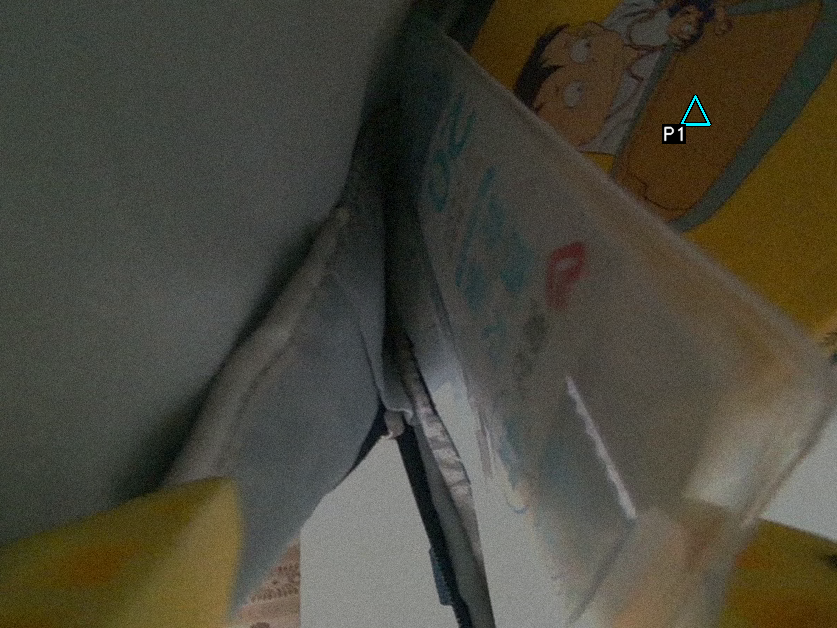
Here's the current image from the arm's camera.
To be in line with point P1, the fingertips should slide 7 cm to the right.
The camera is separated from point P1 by 12 cm.
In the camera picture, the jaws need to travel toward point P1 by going up.
